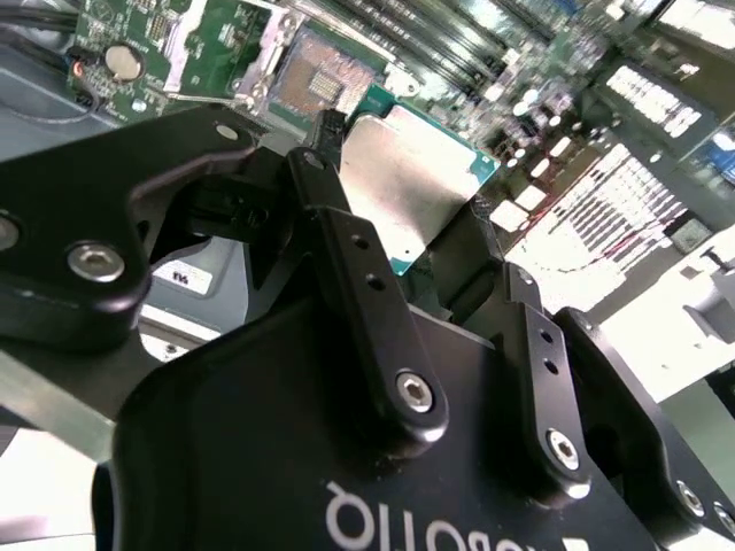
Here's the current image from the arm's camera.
Input: Compare the depth of the cpu seen at (408,184) and the point at (419,108); which is closer to the camera?
Output: the cpu seen at (408,184)
Input: How far does the camera sit from the point at (587,403)? No need to be exact.
Output: 11cm
Input: 5cm — is the point at (393,346) closer than that to the camera?
Output: nope
Input: what is distance of the point at (308,331) to the camera
No need to be exact.
Output: 8cm
Input: What's the range from the camera to the point at (275,482)? No need to be exact.
Output: 6cm
Input: How far does the point at (308,331) sit from the cpu seen at (408,184)? No need to be exact.
Output: 8cm
Input: Quick one: depth of the point at (138,181)? No need to be exact.
Output: 8cm
